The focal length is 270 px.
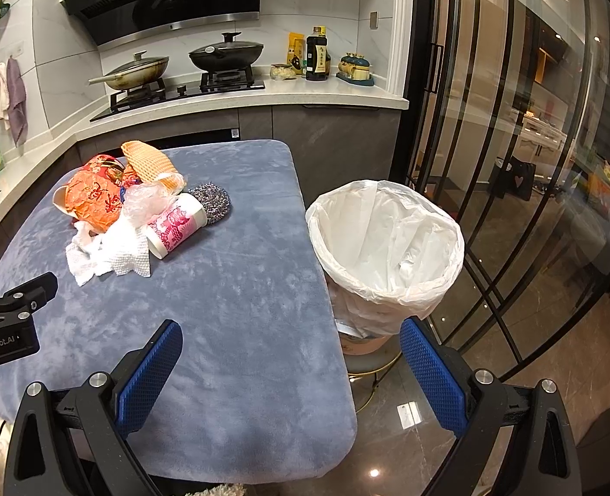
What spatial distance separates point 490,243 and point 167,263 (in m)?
0.806

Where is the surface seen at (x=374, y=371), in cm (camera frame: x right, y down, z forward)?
(15.7, 27.3, 54.0)

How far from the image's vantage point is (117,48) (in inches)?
34.19

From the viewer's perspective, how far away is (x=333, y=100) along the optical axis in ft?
2.777

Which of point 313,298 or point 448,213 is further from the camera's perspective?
point 448,213

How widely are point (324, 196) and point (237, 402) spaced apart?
0.345m

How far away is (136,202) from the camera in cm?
28.7

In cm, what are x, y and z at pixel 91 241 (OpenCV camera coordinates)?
(-33.2, -1.0, 32.3)

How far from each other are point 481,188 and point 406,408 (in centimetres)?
81.6

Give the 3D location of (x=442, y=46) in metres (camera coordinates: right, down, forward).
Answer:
(0.526, -0.747, 0.692)

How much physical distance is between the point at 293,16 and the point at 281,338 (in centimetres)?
147.0

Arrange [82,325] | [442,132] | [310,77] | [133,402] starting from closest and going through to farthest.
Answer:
[133,402] → [82,325] → [442,132] → [310,77]

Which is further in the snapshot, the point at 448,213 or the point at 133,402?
the point at 448,213

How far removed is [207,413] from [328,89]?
104.6 cm

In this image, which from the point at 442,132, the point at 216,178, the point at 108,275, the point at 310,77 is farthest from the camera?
the point at 310,77

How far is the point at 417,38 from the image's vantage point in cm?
72.5

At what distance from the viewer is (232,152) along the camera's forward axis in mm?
587

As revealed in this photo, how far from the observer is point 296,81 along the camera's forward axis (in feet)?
3.308

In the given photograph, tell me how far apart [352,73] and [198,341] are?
120.9cm

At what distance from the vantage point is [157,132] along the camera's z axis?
2.642 ft

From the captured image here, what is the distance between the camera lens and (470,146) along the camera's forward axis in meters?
0.678

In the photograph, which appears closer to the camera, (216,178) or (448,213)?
(216,178)

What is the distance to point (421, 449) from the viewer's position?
0.717 metres
